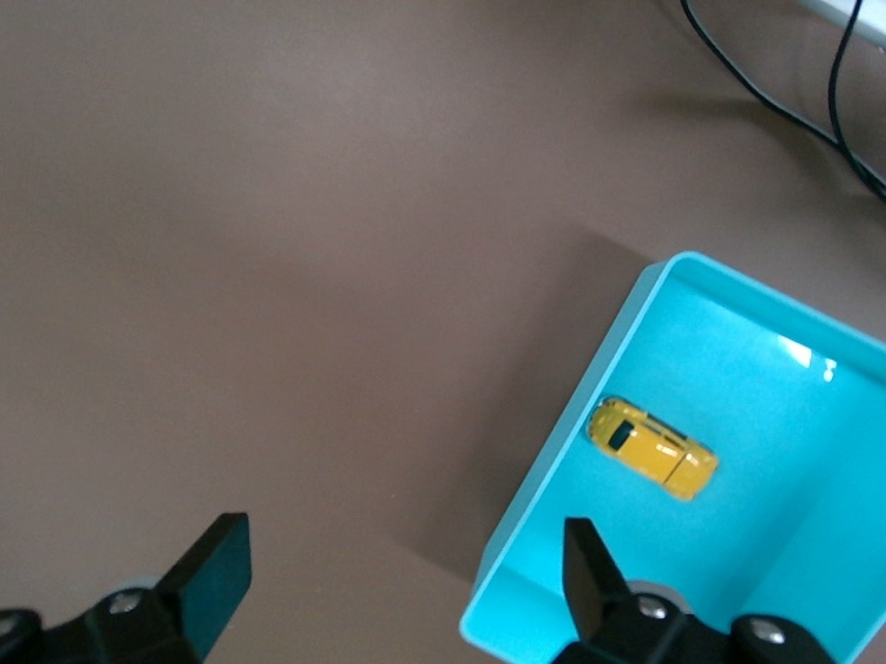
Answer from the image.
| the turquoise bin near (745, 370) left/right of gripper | right |
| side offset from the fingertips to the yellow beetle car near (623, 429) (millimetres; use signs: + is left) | -153 |
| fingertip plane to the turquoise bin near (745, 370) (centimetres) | 27 |
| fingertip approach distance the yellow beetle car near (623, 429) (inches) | 10 |
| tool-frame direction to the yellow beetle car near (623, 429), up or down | down |
